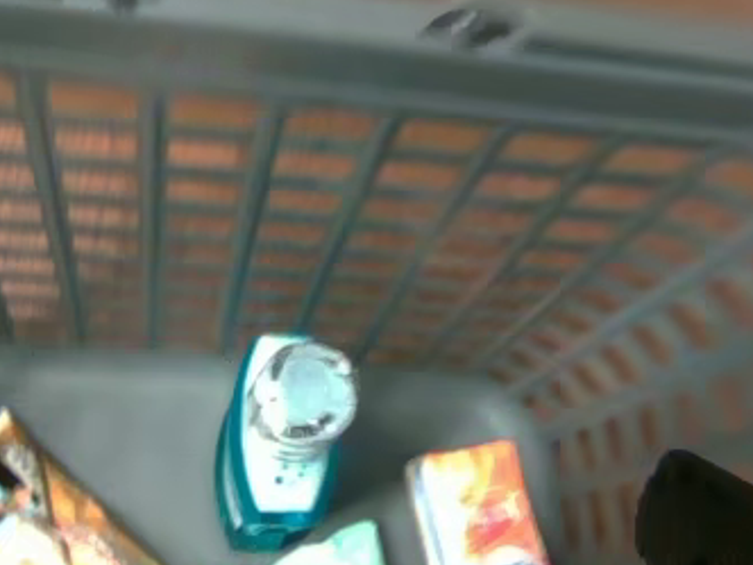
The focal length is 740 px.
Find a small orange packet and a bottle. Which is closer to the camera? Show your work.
Small orange packet: at (488, 563), depth ≈ 35.4 cm
Bottle: at (293, 405), depth ≈ 27.9 cm
Depths: 27.9 < 35.4
Closer to the camera: bottle
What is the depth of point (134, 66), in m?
0.211
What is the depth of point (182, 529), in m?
0.363
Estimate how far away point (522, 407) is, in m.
0.405
